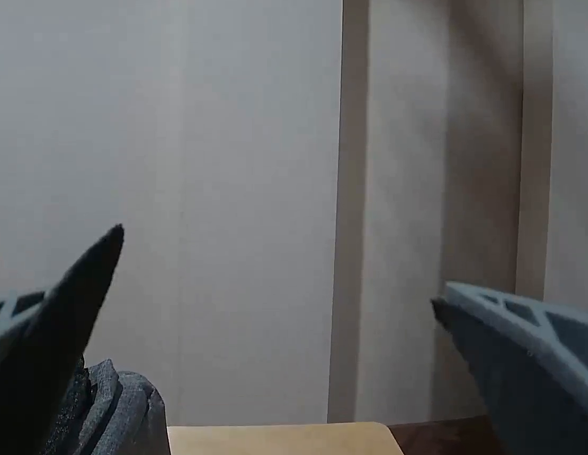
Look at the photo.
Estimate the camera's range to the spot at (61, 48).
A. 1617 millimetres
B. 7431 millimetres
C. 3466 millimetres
A.
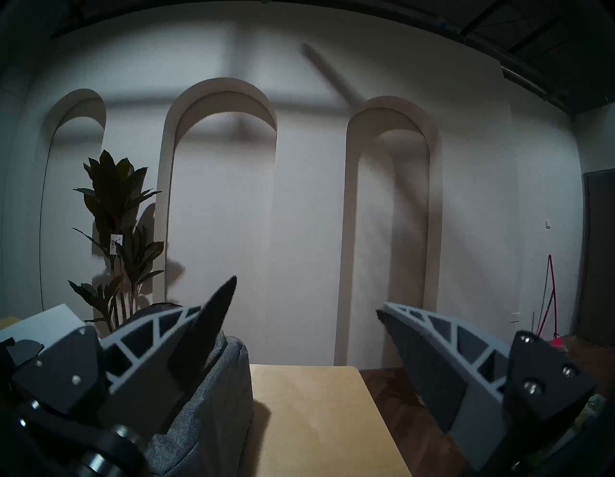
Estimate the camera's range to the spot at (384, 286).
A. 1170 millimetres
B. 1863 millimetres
B.
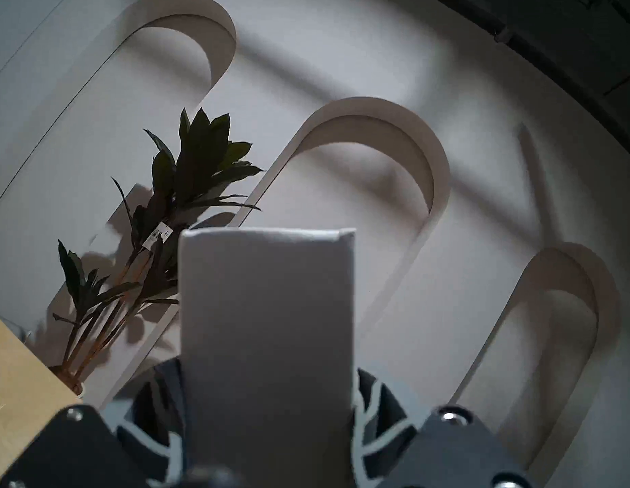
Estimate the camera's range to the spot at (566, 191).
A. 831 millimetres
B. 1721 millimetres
B.
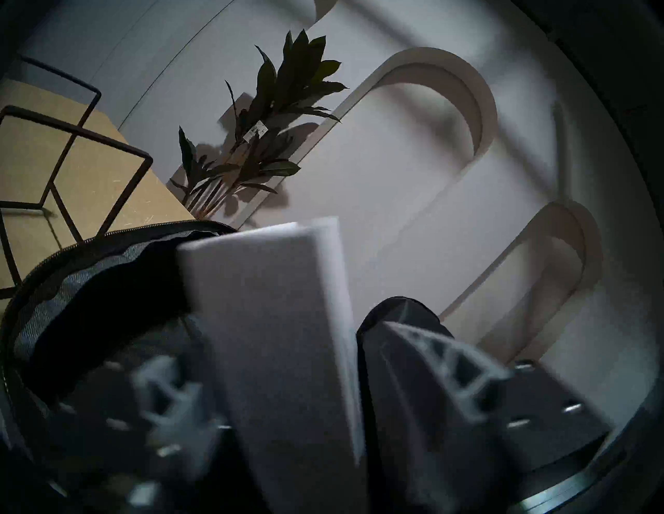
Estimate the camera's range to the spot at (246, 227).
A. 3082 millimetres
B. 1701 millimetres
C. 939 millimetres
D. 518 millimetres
B.
